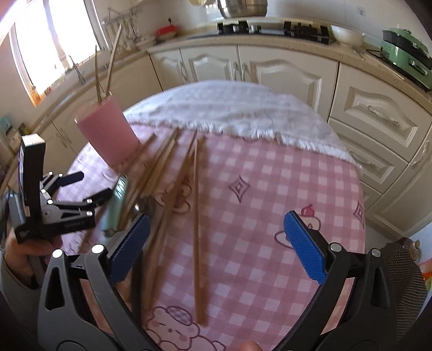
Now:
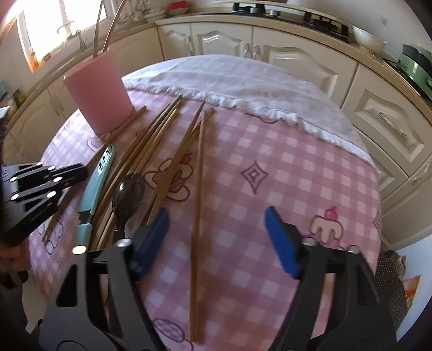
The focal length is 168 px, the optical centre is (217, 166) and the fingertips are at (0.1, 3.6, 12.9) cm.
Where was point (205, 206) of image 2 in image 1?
[202, 215]
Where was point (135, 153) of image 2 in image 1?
[145, 180]
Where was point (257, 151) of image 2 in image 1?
[242, 167]
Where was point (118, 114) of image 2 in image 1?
[127, 148]
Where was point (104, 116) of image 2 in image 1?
[114, 151]
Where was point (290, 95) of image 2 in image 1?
[270, 112]
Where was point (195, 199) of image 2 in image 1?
[194, 211]
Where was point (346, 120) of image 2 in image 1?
[323, 125]
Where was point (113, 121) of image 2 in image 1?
[123, 153]
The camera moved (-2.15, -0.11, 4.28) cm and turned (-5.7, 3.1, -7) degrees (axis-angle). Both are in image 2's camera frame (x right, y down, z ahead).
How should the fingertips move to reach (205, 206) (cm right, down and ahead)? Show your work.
Match in image 1: (202, 215)
Lens distortion: small
With the camera's turn undone = (202, 215) rotated by (5.7, -3.1, 7) degrees = (188, 195)
Parallax in x = 188 - 205 = -17 px
Pixels from centre = 188 - 217 = -29 px
Depth = (focal length * move right - pixels from centre * move ahead) / parallax = (168 * (-2.15) - (-29) * 4.28) / (-17) = (-361.2 - (-124.12)) / (-17) = -237.08 / (-17) = 13.9 cm
Right of the camera = (x - centre x) * depth / focal length = (205 - 217) * 13.9 / 168 = -1.0 cm
Down from the camera = (y - centre y) * depth / focal length = (206 - 166) * 13.9 / 168 = 3.3 cm
From the fingertips = (right, down, depth) - fingertips = (-1.0, 3.3, 13.9) - (0.1, 3.6, 12.9) = (-1.1, -0.3, 1.0) cm
Would closing now pinch that exact spot? maybe
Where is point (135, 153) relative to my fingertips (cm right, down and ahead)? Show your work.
Match in image 1: (145, 180)
Lens distortion: small
With the camera's turn undone = (145, 180) rotated by (5.7, -3.1, 7) degrees = (134, 154)
Parallax in x = 134 - 135 = -1 px, too small to triangulate
Depth ~ 17.3 cm
Right of the camera ~ -9.3 cm
Down from the camera ~ -1.4 cm
From the fingertips = (right, down, depth) - fingertips = (-9.3, -1.4, 17.3) - (0.1, 3.6, 12.9) = (-9.4, -5.0, 4.4) cm
Would closing now pinch that exact spot? no
